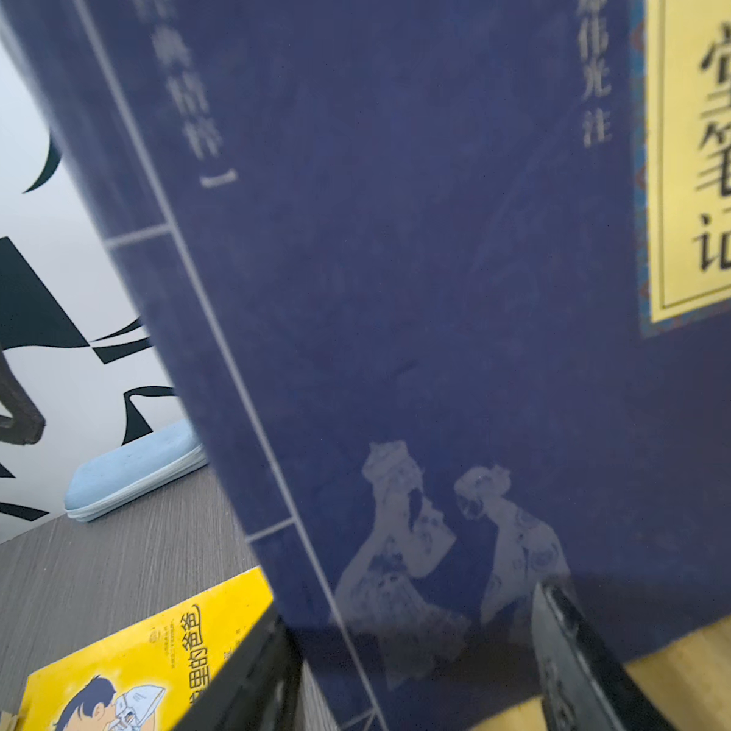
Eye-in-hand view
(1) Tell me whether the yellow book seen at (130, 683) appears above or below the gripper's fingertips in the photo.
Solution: In the photo, the yellow book seen at (130, 683) is below the gripper's fingertips.
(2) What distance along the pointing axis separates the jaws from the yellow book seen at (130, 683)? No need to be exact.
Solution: It's 12 centimeters.
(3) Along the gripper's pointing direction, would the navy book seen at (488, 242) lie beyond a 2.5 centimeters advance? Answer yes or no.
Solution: No
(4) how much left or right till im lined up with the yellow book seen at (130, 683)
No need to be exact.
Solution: From here, 23 centimeters left.
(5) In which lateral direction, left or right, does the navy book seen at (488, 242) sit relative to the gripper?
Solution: Confirmed: right.
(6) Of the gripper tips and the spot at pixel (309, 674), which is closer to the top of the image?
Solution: The gripper tips are nearer the top of the image than the spot at pixel (309, 674).
